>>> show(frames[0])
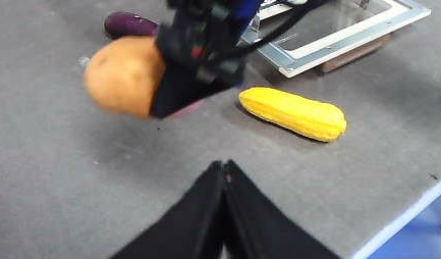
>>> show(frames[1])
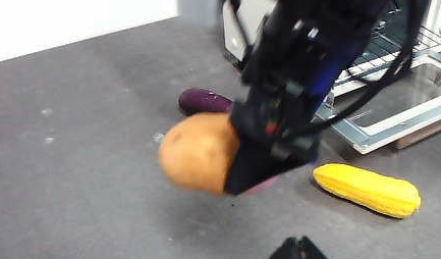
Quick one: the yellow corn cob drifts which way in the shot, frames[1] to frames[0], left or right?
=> Left.
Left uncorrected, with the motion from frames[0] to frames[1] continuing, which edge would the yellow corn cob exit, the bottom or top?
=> Bottom.
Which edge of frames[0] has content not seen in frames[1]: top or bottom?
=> Bottom.
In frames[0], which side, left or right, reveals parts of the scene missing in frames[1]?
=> Right.
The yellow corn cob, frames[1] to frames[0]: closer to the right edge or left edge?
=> Left edge.
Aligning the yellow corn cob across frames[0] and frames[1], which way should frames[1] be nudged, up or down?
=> Up.
